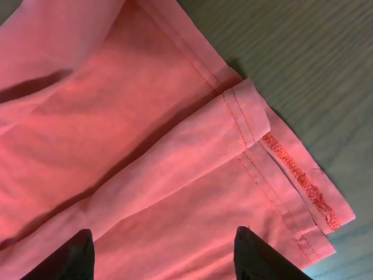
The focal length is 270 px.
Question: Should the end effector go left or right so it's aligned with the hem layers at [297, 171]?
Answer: right

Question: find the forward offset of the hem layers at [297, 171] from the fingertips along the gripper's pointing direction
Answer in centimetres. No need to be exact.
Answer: 10

